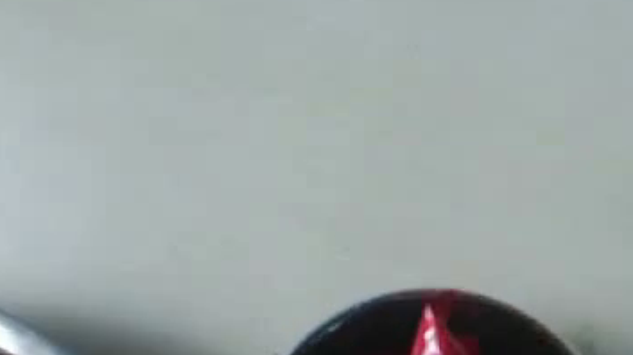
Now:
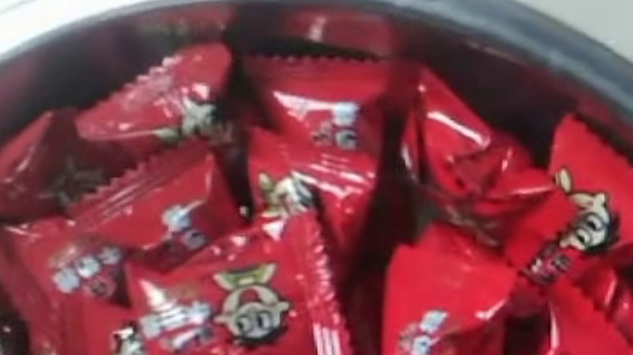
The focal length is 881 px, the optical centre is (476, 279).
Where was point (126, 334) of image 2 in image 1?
out of view
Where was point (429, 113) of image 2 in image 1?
out of view
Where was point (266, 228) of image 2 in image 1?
out of view
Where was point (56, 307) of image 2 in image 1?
out of view
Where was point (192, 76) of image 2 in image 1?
out of view
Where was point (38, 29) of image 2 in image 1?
out of view
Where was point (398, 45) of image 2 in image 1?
out of view
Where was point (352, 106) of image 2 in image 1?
out of view
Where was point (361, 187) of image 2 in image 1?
out of view
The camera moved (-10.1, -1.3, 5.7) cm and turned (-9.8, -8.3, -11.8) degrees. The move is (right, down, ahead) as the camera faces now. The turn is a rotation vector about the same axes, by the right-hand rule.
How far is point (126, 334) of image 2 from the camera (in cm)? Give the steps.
Same point in image 1: out of view, so can't triangulate
Estimated depth ≈ 17.3 cm
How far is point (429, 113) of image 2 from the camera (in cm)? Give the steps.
Same point in image 1: out of view, so can't triangulate
Estimated depth ≈ 16.7 cm
